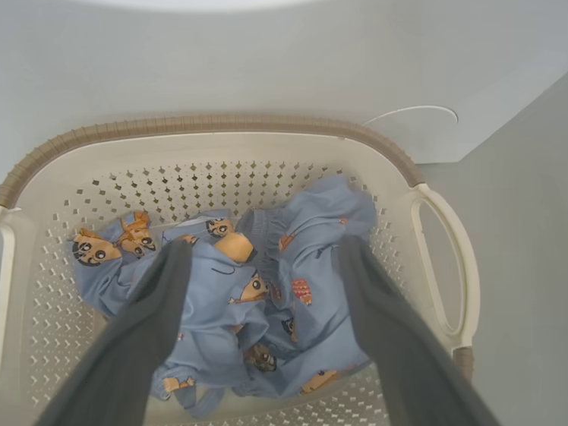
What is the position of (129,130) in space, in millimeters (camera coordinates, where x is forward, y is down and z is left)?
(256, -57, 108)

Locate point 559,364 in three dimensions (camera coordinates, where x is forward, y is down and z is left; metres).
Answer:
(0.379, 0.149, -0.271)

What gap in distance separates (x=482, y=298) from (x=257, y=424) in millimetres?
256

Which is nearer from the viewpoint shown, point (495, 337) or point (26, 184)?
point (26, 184)

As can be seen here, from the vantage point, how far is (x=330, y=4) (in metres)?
0.192

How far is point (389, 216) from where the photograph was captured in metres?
0.300

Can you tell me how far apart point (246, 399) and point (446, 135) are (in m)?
0.297

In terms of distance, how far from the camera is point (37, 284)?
0.813 feet

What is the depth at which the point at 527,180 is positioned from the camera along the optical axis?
45.4cm

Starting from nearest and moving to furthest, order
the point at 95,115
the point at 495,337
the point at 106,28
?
the point at 106,28 → the point at 95,115 → the point at 495,337

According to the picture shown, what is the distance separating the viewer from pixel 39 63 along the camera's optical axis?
0.199 metres

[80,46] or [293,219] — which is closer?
[80,46]

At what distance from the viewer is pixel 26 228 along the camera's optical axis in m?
0.237

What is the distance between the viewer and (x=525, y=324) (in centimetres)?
38.8

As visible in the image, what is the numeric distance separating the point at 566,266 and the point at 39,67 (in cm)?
52.0

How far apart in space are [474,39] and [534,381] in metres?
0.325

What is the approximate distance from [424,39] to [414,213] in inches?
4.63

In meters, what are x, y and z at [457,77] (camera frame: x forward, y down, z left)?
(0.270, -0.099, -0.128)

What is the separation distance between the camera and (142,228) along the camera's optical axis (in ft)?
1.074

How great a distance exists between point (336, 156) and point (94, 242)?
0.202 m

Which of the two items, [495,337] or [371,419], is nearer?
[371,419]

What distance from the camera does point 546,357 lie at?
380 millimetres

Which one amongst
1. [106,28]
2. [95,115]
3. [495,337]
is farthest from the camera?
[495,337]
